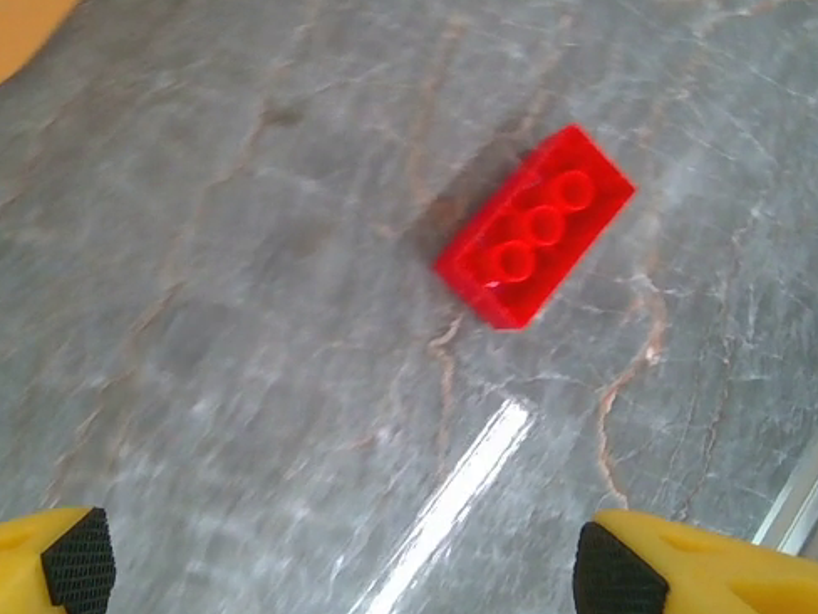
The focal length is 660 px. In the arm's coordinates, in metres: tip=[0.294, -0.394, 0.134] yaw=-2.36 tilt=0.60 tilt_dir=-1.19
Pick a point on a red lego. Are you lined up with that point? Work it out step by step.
Red lego: at (508, 259)
Where the gripper would land, going straight down: (253, 441)
Error right in the image ≈ 0.078 m
Error up in the image ≈ 0.055 m
Image right, in the arm's axes = (cos(yaw), sin(yaw)) = (cos(-2.36), sin(-2.36)) = (-0.710, -0.704)
Image up, in the arm's axes = (-sin(yaw), cos(yaw)) = (0.704, -0.710)
Move = error right · image right + error up · image up = 0.078 · (-0.710, -0.704) + 0.055 · (0.704, -0.710) = (-0.017, -0.094) m
New position = tip + move = (0.294, -0.394) + (-0.017, -0.094) = (0.277, -0.488) m
Distance to move = √((-0.017)² + (-0.094)²) = 0.096 m
Lined up (within 0.02 m)? 0.096 ≥ 0.02, so no
